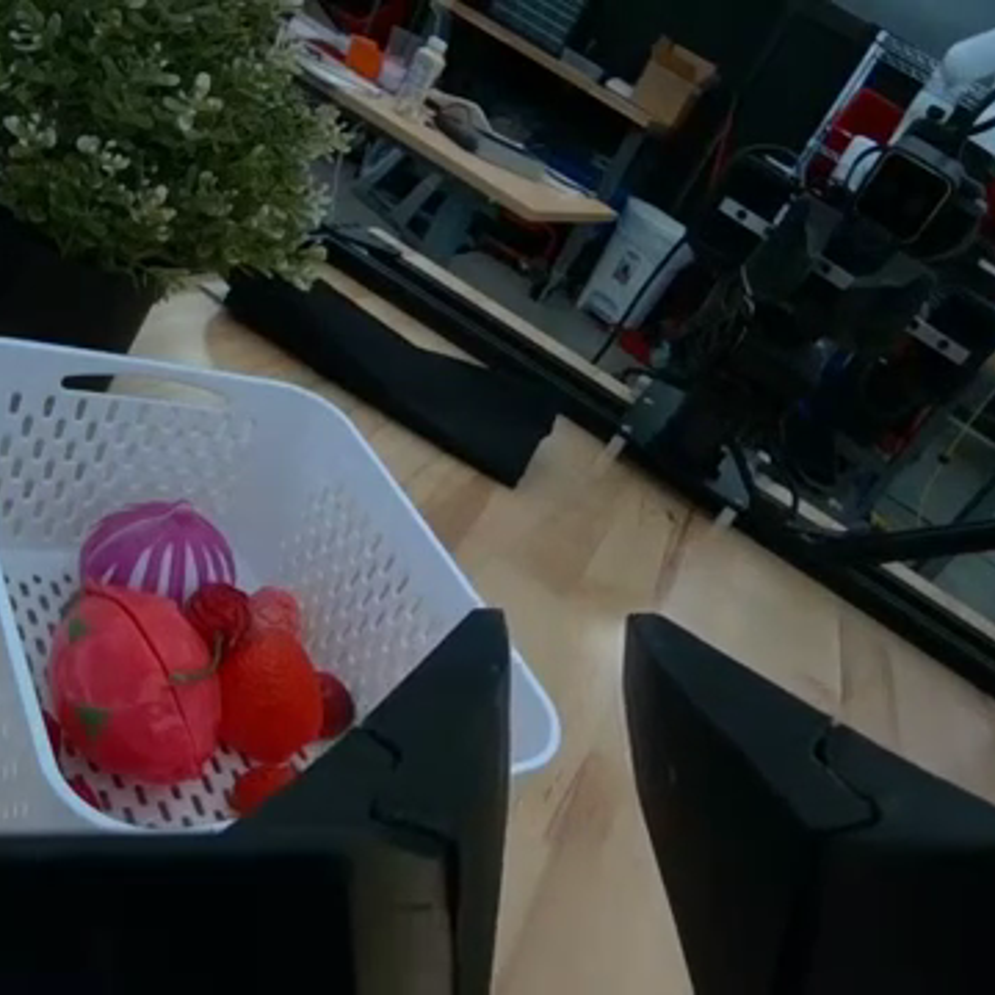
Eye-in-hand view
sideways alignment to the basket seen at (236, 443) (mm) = left 110
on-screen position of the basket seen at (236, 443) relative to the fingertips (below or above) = above
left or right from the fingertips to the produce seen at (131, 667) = left
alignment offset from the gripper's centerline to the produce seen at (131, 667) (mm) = left 114; down 77
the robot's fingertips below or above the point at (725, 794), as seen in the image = above
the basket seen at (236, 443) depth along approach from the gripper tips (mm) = 249
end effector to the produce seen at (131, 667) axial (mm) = 132
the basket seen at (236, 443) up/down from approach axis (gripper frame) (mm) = down 43
